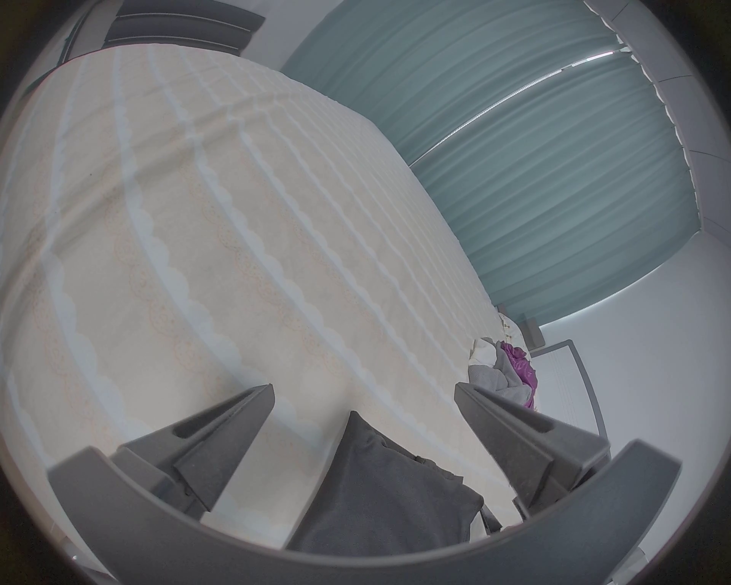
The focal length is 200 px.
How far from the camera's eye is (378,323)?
0.783 feet

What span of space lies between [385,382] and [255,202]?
0.777 ft

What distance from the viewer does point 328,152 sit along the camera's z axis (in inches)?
13.07

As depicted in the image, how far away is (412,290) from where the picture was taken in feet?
1.127

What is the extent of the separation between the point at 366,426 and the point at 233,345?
0.129 meters

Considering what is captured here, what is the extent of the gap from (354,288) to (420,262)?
0.244m

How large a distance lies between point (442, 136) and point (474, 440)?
1.580 m

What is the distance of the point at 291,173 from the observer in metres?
0.232

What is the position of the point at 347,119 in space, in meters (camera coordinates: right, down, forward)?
(-0.065, -0.647, 0.590)

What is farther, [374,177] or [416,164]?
[416,164]

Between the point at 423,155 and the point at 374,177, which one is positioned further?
the point at 423,155

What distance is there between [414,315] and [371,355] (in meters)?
0.130

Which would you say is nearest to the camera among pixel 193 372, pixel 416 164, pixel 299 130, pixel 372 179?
pixel 193 372

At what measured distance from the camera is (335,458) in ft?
0.418

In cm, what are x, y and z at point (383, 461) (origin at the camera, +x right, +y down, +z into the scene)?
(1.6, 14.5, 13.8)

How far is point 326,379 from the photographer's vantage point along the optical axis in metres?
0.159

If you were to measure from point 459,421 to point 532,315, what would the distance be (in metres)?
1.674

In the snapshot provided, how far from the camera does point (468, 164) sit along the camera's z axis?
3.582 feet

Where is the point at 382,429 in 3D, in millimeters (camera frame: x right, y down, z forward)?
(18, 140, 176)

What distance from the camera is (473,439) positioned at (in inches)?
11.87

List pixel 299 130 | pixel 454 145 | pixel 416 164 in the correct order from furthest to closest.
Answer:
pixel 416 164
pixel 454 145
pixel 299 130

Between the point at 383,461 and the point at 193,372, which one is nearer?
the point at 193,372

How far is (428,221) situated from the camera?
68.1 centimetres
